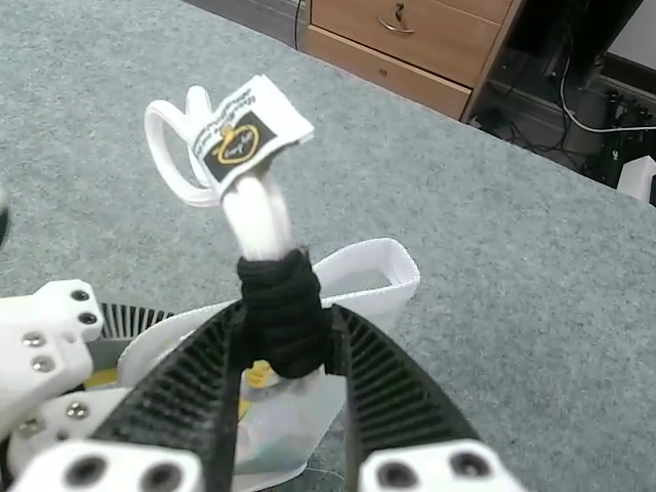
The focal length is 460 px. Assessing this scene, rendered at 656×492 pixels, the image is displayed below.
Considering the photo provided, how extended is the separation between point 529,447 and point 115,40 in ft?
1.852

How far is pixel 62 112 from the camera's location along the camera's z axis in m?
0.472

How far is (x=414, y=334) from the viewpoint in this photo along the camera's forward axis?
0.378 metres

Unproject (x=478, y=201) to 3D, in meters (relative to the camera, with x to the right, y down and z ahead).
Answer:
(0.147, -0.037, 0.438)

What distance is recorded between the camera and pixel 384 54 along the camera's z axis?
1.196 meters

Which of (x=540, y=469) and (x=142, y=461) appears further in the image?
(x=540, y=469)

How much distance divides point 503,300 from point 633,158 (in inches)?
42.76

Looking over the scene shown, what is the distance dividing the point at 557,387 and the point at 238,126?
0.351 m

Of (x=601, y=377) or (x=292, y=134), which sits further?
(x=601, y=377)

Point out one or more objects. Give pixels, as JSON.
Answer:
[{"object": "cable", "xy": [261, 219]}]

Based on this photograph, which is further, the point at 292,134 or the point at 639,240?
the point at 639,240

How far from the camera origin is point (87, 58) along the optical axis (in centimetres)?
50.7

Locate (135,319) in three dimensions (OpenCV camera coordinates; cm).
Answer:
(-6.6, 2.8, 16.6)

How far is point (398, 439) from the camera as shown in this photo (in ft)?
0.275

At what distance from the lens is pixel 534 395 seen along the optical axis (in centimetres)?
36.2

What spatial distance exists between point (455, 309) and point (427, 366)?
55 mm

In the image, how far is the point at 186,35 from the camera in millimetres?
528

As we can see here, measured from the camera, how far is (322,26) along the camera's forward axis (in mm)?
1227
